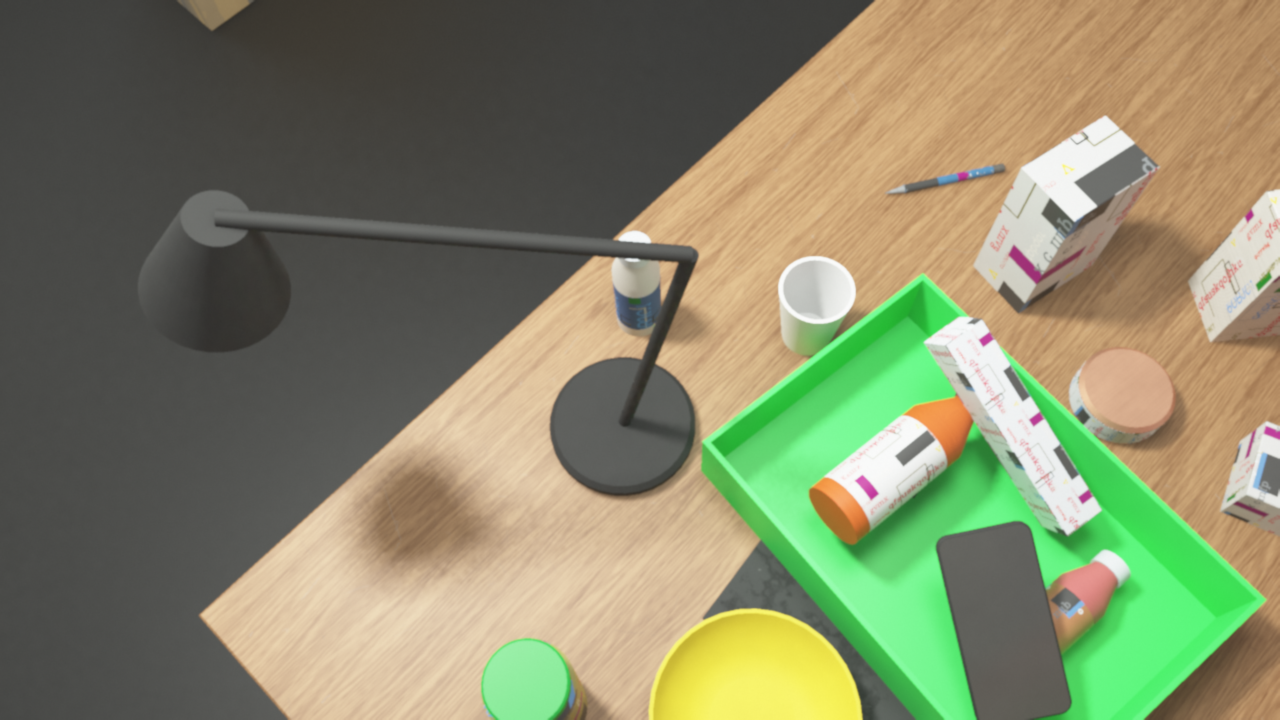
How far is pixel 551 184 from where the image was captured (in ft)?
6.802

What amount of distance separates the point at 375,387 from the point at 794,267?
1.120m

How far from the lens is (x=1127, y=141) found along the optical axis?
920 millimetres

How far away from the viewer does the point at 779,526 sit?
881 mm

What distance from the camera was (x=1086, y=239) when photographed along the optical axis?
961 millimetres

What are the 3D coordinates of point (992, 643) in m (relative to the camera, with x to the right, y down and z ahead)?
(0.278, 0.224, 0.847)

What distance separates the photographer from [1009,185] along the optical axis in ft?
3.616

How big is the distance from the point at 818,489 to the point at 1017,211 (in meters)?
0.312

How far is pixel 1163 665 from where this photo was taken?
2.932ft

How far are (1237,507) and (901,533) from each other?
0.288 m

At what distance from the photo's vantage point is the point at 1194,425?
985 millimetres

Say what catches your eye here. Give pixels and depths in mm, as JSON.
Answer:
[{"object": "phone", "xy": [1003, 623], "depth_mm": 845}, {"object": "cup", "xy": [814, 300], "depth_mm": 1024}]

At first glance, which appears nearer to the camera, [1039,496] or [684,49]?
[1039,496]

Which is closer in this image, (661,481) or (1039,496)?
(1039,496)

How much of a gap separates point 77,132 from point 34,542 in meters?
0.855

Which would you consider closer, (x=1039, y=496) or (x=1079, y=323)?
(x=1039, y=496)

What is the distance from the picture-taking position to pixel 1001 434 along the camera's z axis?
2.874ft

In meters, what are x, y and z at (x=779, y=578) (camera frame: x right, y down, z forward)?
(0.122, 0.190, 0.935)
